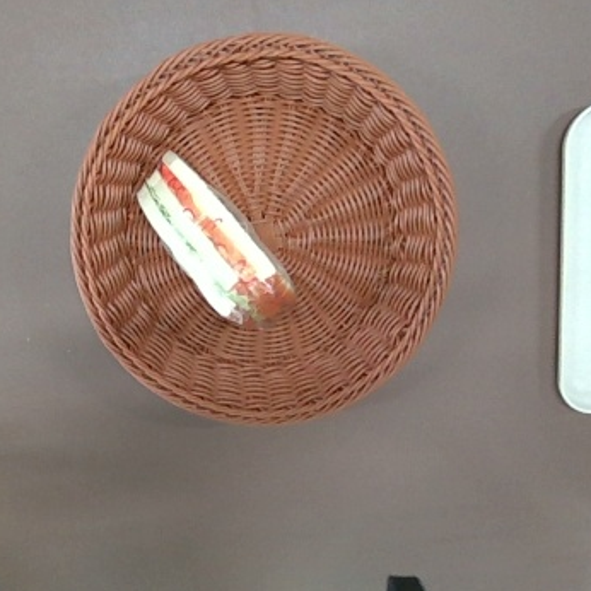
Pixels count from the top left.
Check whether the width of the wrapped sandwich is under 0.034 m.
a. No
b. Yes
a.
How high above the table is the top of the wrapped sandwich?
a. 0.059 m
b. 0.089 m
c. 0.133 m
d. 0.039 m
c.
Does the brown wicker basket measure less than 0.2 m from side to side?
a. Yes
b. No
b.
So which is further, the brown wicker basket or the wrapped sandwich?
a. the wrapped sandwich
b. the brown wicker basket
b.
